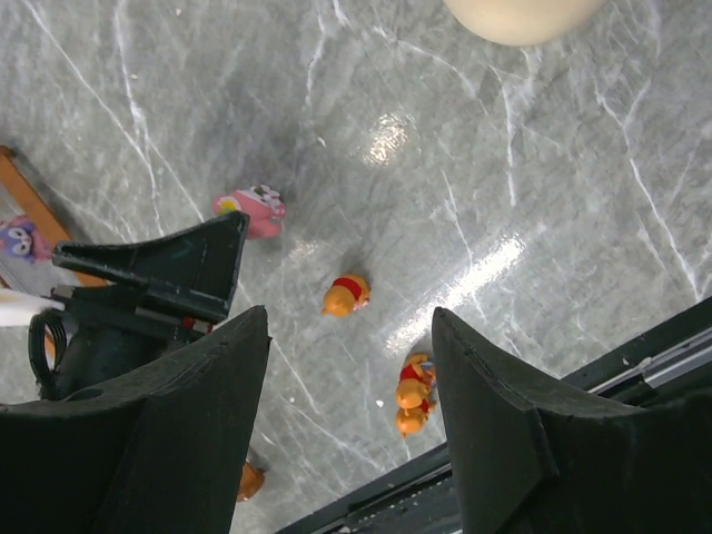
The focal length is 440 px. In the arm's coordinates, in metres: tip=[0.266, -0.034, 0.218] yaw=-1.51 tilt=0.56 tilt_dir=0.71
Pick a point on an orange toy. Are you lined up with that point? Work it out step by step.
Orange toy: at (347, 295)
Where the gripper would land: (459, 178)
Gap right in the picture ≈ -0.078 m
Gap up in the picture ≈ -0.096 m
Picture right, in the arm's axes = (cos(yaw), sin(yaw)) = (cos(-1.51), sin(-1.51)) = (0.061, -0.998)
Picture up, in the arm's axes = (-sin(yaw), cos(yaw)) = (0.998, 0.061)
Move = gap right × picture right + gap up × picture up = -0.078 × (0.061, -0.998) + (-0.096) × (0.998, 0.061) = (-0.101, 0.072) m
New position = tip + move = (0.266, -0.034) + (-0.101, 0.072) = (0.165, 0.038) m
Length of the move = √((-0.101)² + 0.072²) = 0.124 m
Lined up (within 0.02 m)? 0.124 ≥ 0.02, so no
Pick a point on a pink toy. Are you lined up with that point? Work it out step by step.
Pink toy: at (258, 200)
Where the gripper would land: (459, 178)
Gap right in the picture ≈ -0.151 m
Gap up in the picture ≈ -0.022 m
Picture right, in the arm's axes = (cos(yaw), sin(yaw)) = (cos(-1.51), sin(-1.51)) = (0.061, -0.998)
Picture up, in the arm's axes = (-sin(yaw), cos(yaw)) = (0.998, 0.061)
Move = gap right × picture right + gap up × picture up = -0.151 × (0.061, -0.998) + (-0.022) × (0.998, 0.061) = (-0.031, 0.149) m
New position = tip + move = (0.266, -0.034) + (-0.031, 0.149) = (0.235, 0.115) m
Length of the move = √((-0.031)² + 0.149²) = 0.152 m
Lined up (within 0.02 m)? 0.152 ≥ 0.02, so no
